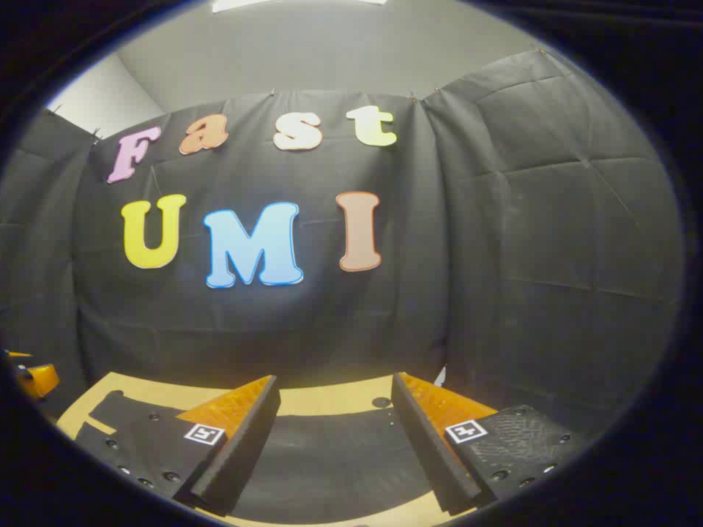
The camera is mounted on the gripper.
proximity winner the point at column 536, row 231 vs the point at column 319, row 340: the point at column 536, row 231
the point at column 234, row 120 distance from viewpoint: 95.6 centimeters
the point at column 247, row 158 depth estimate: 92.1 centimeters
camera depth of the point at column 228, row 372: 80.0 centimeters
estimated 3D distance, the point at column 536, row 231 to the point at column 228, row 372: 132.7 centimeters
sensor-to-point at column 439, row 334 distance: 93.5 centimeters
